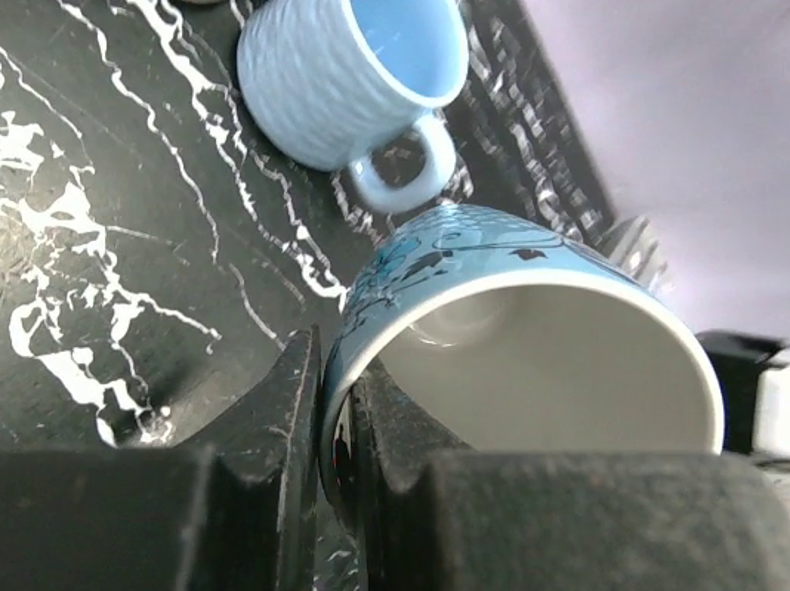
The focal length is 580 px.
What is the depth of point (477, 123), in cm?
46.6
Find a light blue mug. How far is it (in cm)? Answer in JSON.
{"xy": [351, 59], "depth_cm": 26.3}
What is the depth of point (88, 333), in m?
0.241
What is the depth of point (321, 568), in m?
0.294
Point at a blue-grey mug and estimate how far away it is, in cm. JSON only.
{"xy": [525, 342], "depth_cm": 17.3}
